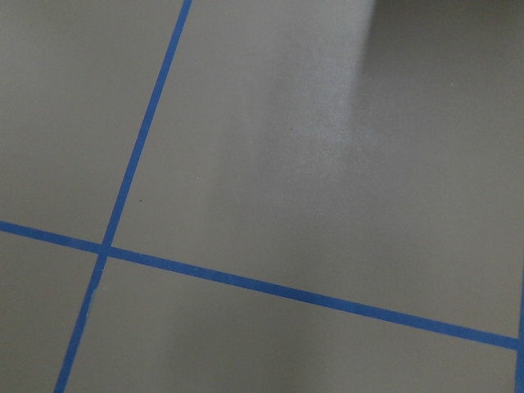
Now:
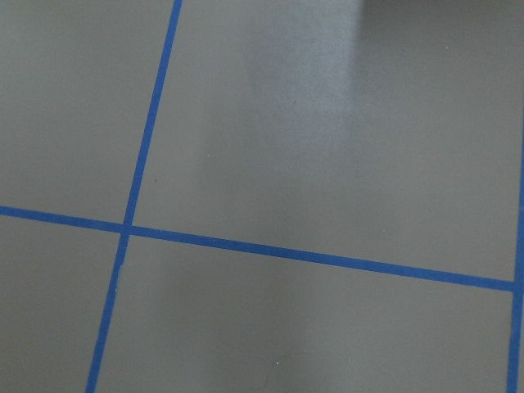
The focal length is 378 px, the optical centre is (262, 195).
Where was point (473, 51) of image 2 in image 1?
[479, 89]
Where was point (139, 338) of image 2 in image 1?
[106, 370]
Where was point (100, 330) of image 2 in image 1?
[65, 358]
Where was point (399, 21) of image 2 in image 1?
[404, 54]
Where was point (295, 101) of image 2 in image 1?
[292, 128]
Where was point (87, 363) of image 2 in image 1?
out of view
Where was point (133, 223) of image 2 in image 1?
[113, 245]
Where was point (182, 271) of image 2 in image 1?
[159, 299]
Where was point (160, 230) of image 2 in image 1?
[139, 253]
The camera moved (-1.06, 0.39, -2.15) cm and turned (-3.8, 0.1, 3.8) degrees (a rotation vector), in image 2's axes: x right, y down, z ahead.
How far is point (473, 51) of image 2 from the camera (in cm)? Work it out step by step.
In image 1: (479, 89)
Lens distortion: small
Without the rotation = (479, 89) rotated by (3.8, -0.1, -3.8) degrees = (474, 47)
Parallax in y = 47 - 51 = -4 px, too small to triangulate
Depth by eye ≈ 41.5 cm
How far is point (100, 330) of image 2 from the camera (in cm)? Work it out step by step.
In image 1: (65, 358)
Lens distortion: small
Without the rotation = (65, 358) rotated by (3.8, -0.1, -3.8) degrees = (80, 341)
Parallax in x = 80 - 100 = -20 px
Pixels from centre = 80 - 262 = -182 px
Depth = (focal length · move right - pixels from centre · move ahead) / parallax = (378 · (-1.06) - (-182) · (-2.15)) / (-20) = (-400.68 - 391.3) / (-20) = -791.98 / (-20) = 39.6 cm
